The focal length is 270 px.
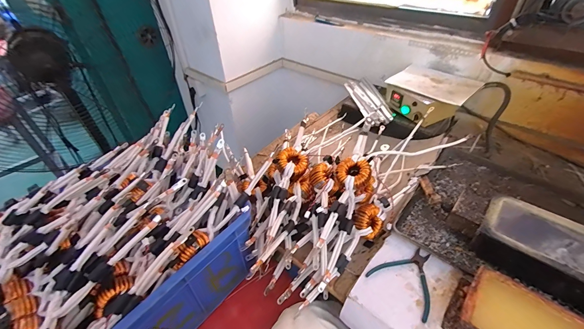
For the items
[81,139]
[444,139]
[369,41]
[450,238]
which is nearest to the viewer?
[450,238]

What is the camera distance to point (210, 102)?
1508mm

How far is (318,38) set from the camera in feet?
4.30

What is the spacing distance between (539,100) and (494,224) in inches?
22.25

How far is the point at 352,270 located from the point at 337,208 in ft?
0.48

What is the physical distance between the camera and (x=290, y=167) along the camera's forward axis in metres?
0.67

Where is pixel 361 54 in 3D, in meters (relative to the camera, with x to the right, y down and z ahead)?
(0.306, -0.486, 1.204)

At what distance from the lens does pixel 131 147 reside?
0.70m

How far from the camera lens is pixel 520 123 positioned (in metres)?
0.91

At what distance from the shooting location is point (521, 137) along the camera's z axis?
3.011 ft

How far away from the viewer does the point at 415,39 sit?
3.394 ft

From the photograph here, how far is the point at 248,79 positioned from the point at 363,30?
1.911 feet

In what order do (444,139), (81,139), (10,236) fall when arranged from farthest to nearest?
1. (81,139)
2. (444,139)
3. (10,236)

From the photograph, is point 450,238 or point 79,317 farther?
point 450,238

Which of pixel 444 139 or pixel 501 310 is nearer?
pixel 501 310

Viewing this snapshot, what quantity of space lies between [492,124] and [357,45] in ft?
2.07

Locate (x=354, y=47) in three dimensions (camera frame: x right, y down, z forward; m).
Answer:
(0.279, -0.524, 1.219)

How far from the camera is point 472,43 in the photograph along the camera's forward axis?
36.82 inches

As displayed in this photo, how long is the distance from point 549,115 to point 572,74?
0.13 meters

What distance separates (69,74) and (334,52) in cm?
104.8

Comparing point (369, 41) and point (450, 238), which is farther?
point (369, 41)

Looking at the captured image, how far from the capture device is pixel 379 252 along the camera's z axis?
24.05 inches

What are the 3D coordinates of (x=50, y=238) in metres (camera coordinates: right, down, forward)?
(-0.418, 0.127, 0.471)
